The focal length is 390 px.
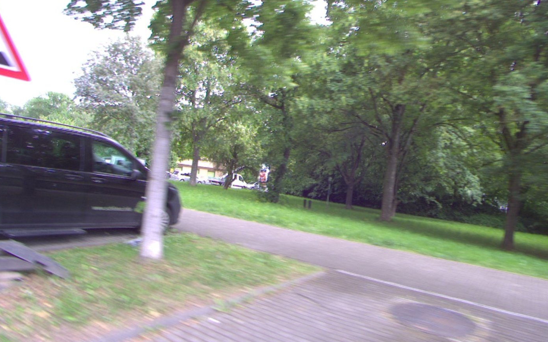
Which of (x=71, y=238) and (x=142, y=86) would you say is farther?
(x=142, y=86)

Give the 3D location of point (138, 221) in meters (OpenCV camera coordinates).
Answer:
(-2.60, 0.96, 7.56)

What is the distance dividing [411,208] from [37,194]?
38.6 metres

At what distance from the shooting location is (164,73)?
17.5 ft

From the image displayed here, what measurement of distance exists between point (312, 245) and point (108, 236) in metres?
4.07

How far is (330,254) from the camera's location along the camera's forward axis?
7.47 meters

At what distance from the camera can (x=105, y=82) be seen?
21.4m

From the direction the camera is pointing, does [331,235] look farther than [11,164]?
Yes

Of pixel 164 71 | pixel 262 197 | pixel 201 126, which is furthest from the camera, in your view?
pixel 201 126

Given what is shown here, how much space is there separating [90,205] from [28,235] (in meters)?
1.02

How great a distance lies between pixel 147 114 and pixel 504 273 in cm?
1907

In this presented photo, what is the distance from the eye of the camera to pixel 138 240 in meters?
6.74

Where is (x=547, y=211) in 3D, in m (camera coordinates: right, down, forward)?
(21.06, 3.00, 28.75)

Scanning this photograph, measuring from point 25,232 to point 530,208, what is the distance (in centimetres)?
3752

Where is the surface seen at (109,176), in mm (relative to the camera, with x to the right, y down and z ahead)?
(-2927, 98, 7056)

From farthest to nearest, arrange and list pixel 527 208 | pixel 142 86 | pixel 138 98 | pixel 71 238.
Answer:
1. pixel 527 208
2. pixel 138 98
3. pixel 142 86
4. pixel 71 238

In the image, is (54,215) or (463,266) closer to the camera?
(54,215)

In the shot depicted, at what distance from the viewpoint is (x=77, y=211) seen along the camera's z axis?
6.59 metres

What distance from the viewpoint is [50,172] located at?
6267 mm

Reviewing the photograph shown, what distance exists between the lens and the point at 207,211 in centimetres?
1248

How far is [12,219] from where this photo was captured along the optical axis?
5878 mm

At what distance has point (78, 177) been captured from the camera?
653cm

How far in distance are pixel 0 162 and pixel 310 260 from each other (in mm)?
4949
